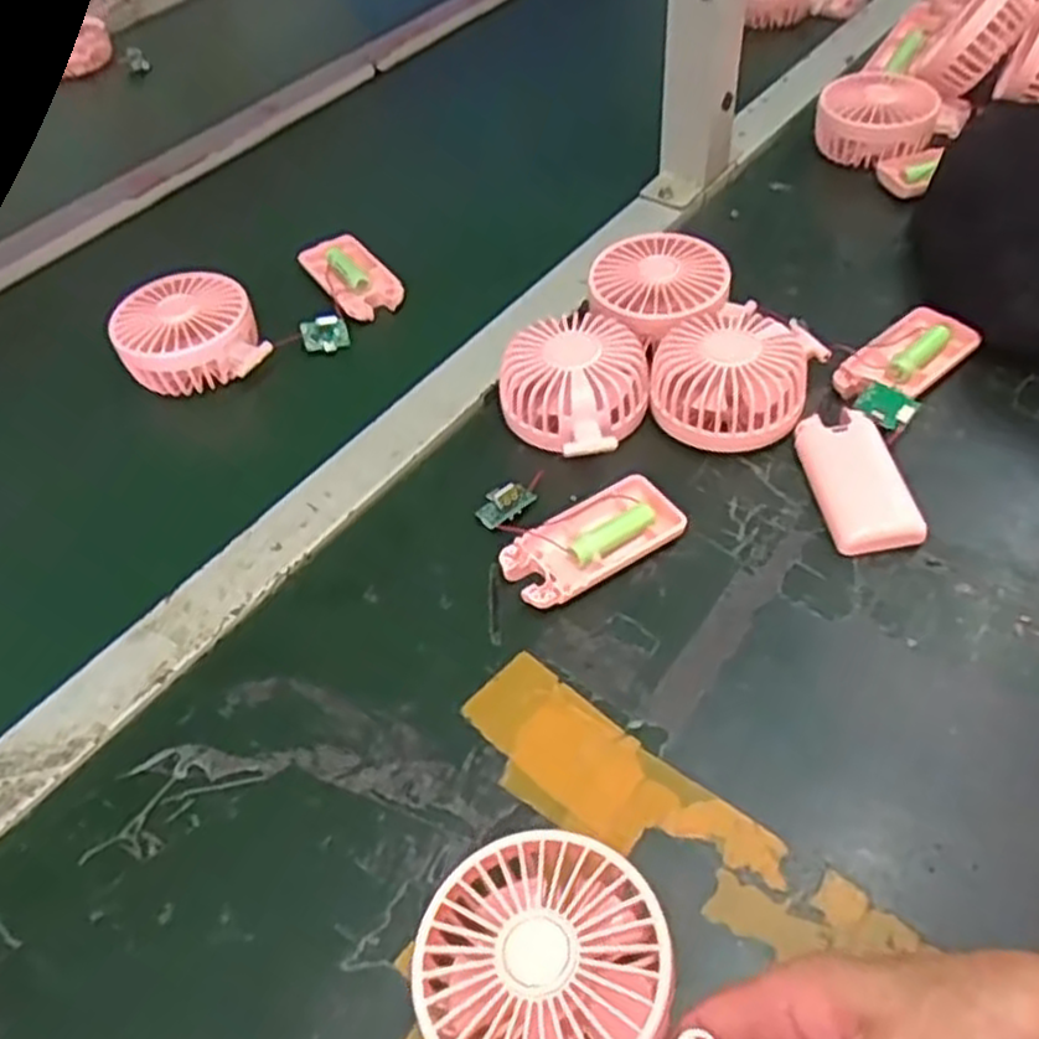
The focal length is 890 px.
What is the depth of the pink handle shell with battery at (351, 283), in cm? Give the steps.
Endpoints: (321, 242), (391, 312)
Real size ≈ 7.1 cm
Apparent size = sqrt((391 - 321)^2 + (312 - 242)^2) = 99 px
Distance = focal length * real size / apparent size = 890 * 7.1 / 99 = 63.8 cm
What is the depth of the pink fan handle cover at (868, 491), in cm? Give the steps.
Endpoints: (817, 414), (876, 552)
Real size ≈ 8.1 cm
Apparent size = sqrt((876 - 817)^2 + (552 - 414)^2) = 150 px
Distance = focal length * real size / apparent size = 890 * 8.1 / 150 = 48.1 cm
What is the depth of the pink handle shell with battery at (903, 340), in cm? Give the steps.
Endpoints: (845, 400), (957, 319)
Real size ≈ 8.4 cm
Apparent size = sqrt((957 - 845)^2 + (400 - 319)^2) = 138 px
Distance = focal length * real size / apparent size = 890 * 8.4 / 138 = 54.2 cm
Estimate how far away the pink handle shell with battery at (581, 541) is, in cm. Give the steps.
Endpoints: (509, 582), (662, 493)
Real size ≈ 9.3 cm
Apparent size = sqrt((662 - 509)^2 + (582 - 493)^2) = 177 px
Distance = focal length * real size / apparent size = 890 * 9.3 / 177 = 46.8 cm
